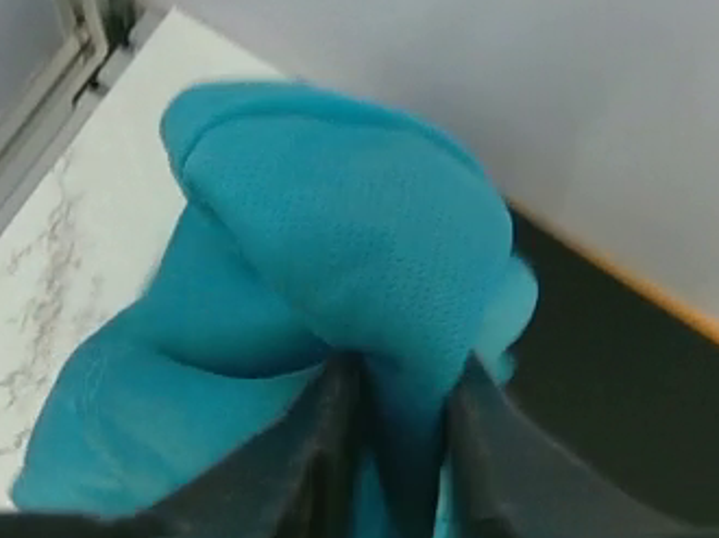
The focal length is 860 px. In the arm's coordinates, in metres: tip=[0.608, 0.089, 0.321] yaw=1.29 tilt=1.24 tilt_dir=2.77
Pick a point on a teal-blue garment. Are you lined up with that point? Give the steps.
Teal-blue garment: at (340, 229)
Where the gripper would land if lowered straight down: (399, 367)
Gap right in the picture ≈ -0.013 m
Gap up in the picture ≈ 0.019 m
Picture right, in the arm's axes = (cos(yaw), sin(yaw)) = (cos(1.29), sin(1.29)) = (0.277, 0.961)
Picture up, in the arm's axes = (-sin(yaw), cos(yaw)) = (-0.961, 0.277)
Move = gap right × picture right + gap up × picture up = -0.013 × (0.277, 0.961) + 0.019 × (-0.961, 0.277) = (-0.022, -0.007) m
New position = tip + move = (0.608, 0.089) + (-0.022, -0.007) = (0.586, 0.082) m
Distance to move = √((-0.022)² + (-0.007)²) = 0.023 m
Lined up (within 0.02 m)? 0.023 ≥ 0.02, so no
